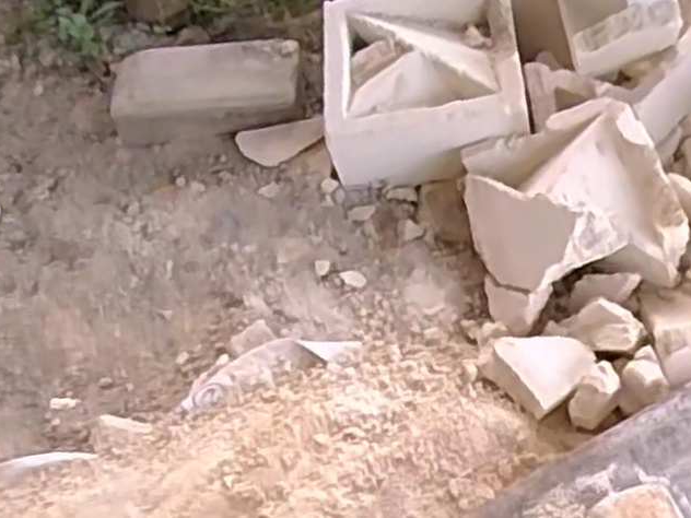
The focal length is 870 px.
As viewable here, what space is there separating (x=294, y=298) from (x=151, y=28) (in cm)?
44.9

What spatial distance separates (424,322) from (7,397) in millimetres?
394

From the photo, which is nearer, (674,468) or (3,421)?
(674,468)

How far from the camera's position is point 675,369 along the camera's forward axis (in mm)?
690

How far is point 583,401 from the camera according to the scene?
68.9 centimetres

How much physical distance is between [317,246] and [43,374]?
28.9 cm

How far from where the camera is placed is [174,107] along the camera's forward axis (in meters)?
0.947

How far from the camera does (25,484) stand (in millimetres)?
748

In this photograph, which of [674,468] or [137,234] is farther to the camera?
[137,234]

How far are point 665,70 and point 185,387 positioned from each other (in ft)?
1.796

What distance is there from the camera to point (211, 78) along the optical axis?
3.135 ft

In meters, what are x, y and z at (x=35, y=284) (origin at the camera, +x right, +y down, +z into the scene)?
(-0.314, 0.026, 0.886)

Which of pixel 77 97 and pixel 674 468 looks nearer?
pixel 674 468

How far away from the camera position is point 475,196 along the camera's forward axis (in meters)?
0.811

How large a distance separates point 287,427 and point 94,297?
0.937 ft

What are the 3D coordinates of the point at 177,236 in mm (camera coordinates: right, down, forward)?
(-174, -23, 903)

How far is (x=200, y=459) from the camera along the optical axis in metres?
0.690

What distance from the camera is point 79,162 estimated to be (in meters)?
0.981

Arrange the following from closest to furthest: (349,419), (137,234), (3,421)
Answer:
1. (349,419)
2. (3,421)
3. (137,234)

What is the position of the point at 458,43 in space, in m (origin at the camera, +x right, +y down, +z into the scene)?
(0.116, -0.222, 0.889)

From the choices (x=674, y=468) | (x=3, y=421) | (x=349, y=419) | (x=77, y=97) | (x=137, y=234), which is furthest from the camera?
(x=77, y=97)

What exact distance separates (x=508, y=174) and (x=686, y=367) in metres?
0.247

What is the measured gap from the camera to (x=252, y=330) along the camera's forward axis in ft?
2.588
